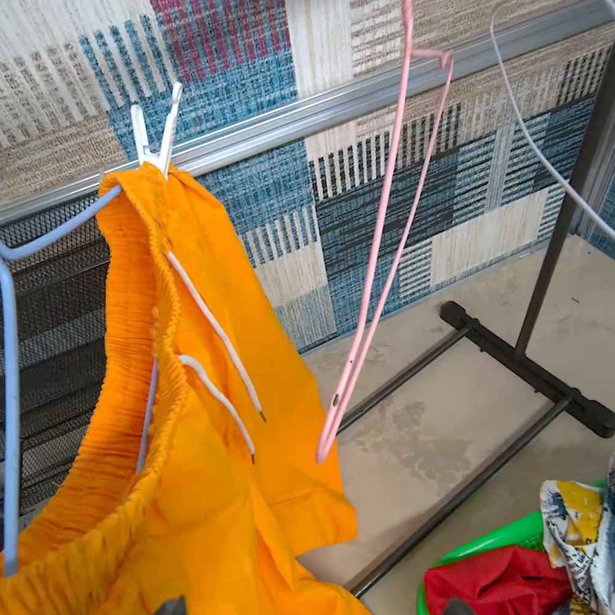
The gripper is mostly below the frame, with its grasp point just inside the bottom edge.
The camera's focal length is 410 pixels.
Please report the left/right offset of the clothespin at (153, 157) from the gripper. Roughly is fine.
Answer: 125 mm to the left
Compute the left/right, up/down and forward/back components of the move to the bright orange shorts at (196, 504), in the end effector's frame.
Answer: 66 mm to the left / 80 mm down / 100 mm forward
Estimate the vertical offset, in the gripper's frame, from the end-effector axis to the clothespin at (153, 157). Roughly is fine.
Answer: 73 mm up
